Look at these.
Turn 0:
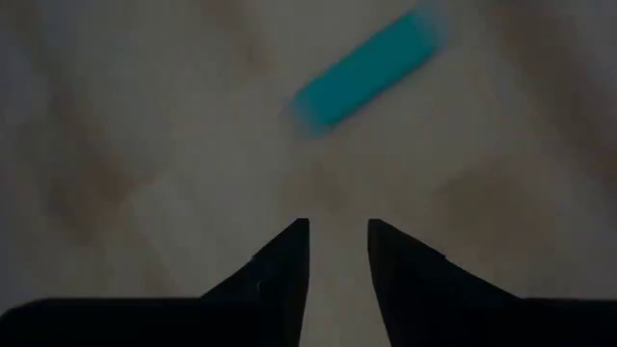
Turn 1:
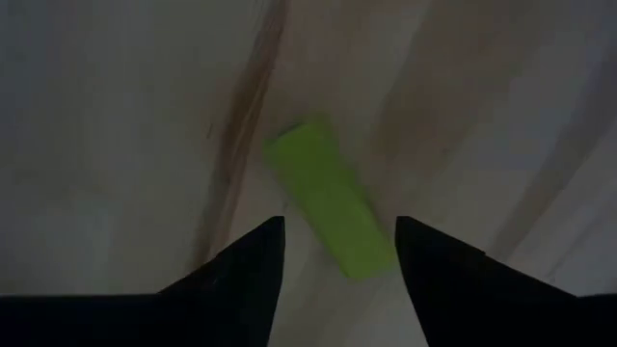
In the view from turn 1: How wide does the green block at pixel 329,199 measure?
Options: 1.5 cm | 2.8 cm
2.8 cm

